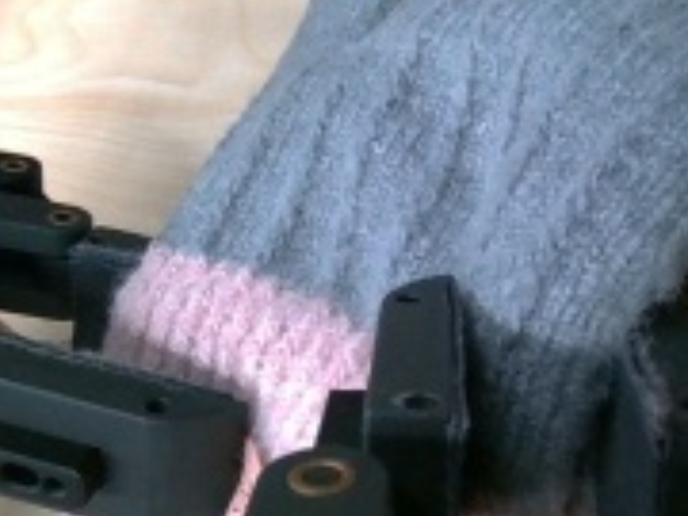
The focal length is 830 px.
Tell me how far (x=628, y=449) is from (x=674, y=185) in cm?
2.7

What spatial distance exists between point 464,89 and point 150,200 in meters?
0.136

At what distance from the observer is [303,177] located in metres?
0.116

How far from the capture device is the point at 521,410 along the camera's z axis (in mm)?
87

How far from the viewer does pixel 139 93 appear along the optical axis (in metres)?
0.246

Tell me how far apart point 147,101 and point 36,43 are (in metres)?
0.092

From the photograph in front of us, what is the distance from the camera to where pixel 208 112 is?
21.6cm

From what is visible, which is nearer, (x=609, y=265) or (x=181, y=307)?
(x=609, y=265)

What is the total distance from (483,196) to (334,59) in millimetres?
43

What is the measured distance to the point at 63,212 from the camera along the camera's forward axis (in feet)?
0.519

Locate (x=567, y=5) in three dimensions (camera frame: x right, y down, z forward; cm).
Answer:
(2.8, -3.1, 10.0)

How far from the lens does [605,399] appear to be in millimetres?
85

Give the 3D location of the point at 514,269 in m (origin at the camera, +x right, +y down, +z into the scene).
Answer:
(0.019, 0.001, 0.089)

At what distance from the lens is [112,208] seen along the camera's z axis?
238 millimetres

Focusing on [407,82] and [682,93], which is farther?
[407,82]

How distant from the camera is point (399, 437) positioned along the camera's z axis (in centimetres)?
7.0

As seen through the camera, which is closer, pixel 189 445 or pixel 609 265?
pixel 609 265

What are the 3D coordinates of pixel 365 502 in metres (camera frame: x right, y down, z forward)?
(0.002, 0.019, 0.063)

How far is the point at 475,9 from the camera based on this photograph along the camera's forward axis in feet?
0.373

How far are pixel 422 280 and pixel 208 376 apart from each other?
0.034m
